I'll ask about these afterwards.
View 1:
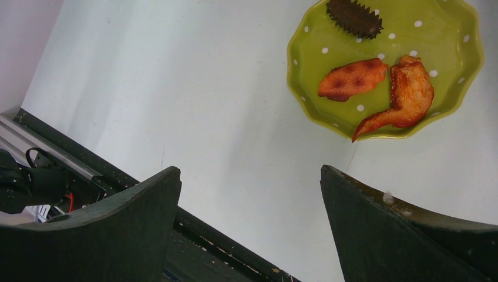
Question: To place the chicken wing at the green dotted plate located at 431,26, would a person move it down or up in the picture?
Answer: up

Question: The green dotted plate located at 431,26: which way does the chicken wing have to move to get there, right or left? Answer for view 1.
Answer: right

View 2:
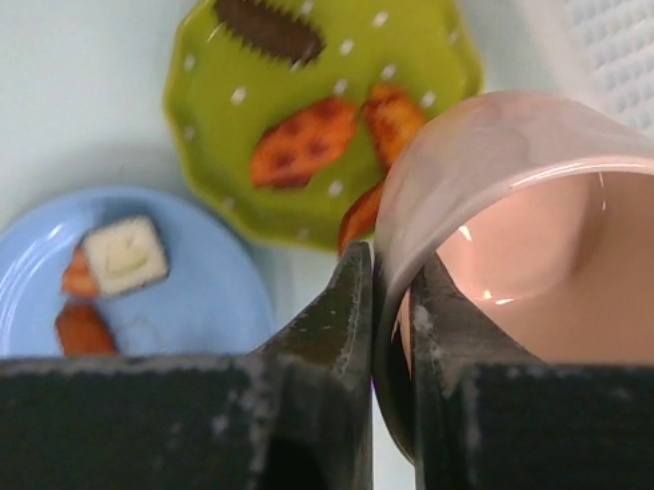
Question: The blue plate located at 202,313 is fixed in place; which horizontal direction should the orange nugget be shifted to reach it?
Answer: left

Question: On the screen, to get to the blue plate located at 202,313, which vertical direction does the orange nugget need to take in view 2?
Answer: down

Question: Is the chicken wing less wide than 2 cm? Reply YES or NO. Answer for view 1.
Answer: NO

